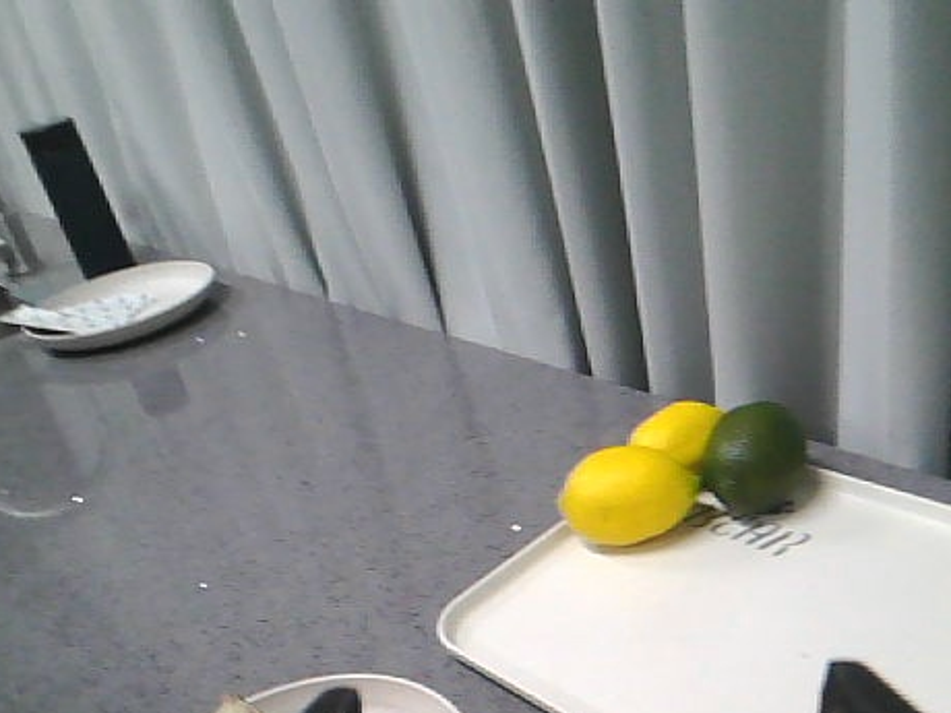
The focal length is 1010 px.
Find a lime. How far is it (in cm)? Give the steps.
Pixel: (755, 449)
Opposite edges: (754, 404), (754, 513)
Apparent span = 513 - 404 = 109 px
Actual span ≈ 7.0 cm
Distance = focal length * actual span / apparent span = 1010 * 7.0 / 109 = 64.9 cm
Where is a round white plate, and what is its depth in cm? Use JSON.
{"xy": [176, 288], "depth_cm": 121.5}
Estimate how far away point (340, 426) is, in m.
0.878
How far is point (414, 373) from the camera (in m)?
0.948
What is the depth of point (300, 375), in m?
0.990
